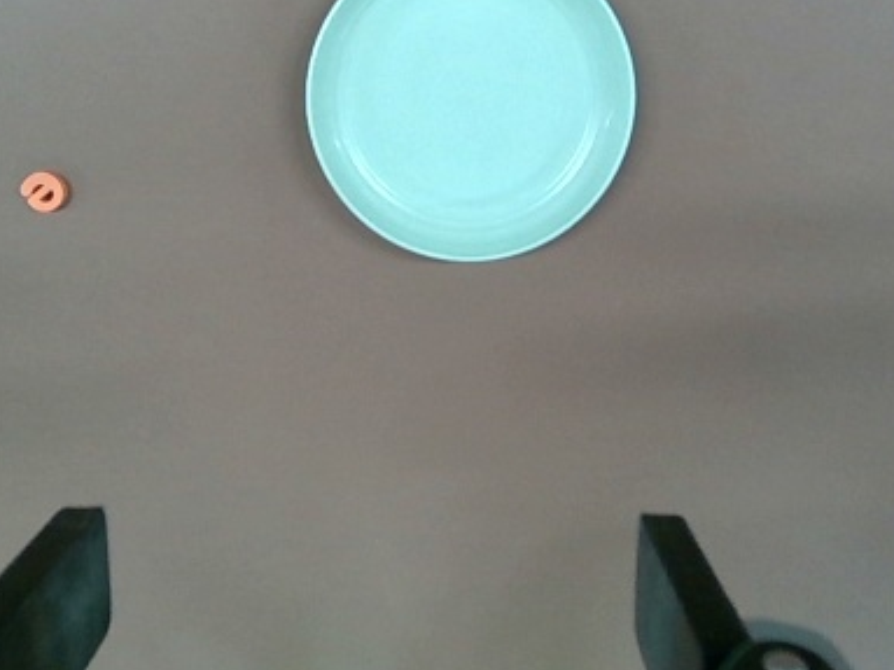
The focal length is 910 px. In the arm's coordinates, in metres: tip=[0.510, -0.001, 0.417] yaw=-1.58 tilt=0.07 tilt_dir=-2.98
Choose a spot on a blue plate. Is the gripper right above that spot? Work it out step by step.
Blue plate: at (472, 80)
Where the gripper would land: (408, 182)
Error right in the image ≈ 0.040 m
Error up in the image ≈ 0.063 m
Image right, in the arm's axes = (cos(yaw), sin(yaw)) = (cos(-1.58), sin(-1.58)) = (-0.009, -1.000)
Image up, in the arm's axes = (-sin(yaw), cos(yaw)) = (1.000, -0.009)
Move = error right × image right + error up × image up = 0.040 × (-0.009, -1.000) + 0.063 × (1.000, -0.009) = (0.063, -0.041) m
New position = tip + move = (0.510, -0.001) + (0.063, -0.041) = (0.573, -0.042) m
Length of the move = √(0.063² + (-0.041)²) = 0.075 m
Lined up (within 0.02 m)? 0.075 ≥ 0.02, so no
